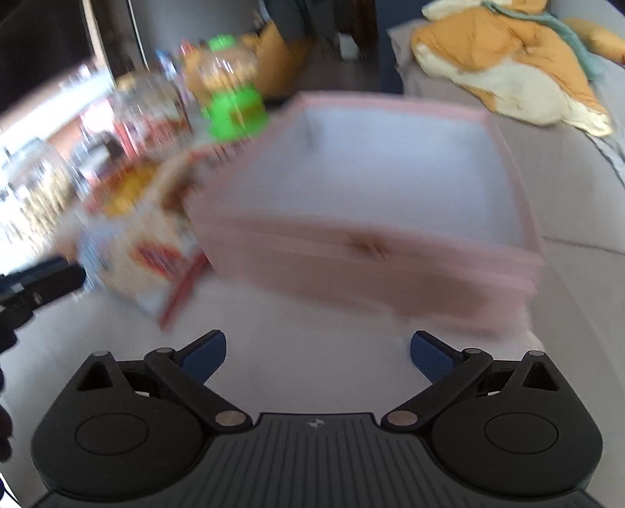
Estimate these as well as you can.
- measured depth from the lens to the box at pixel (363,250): 6 in.
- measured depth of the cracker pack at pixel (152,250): 8 in.
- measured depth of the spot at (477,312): 6 in.
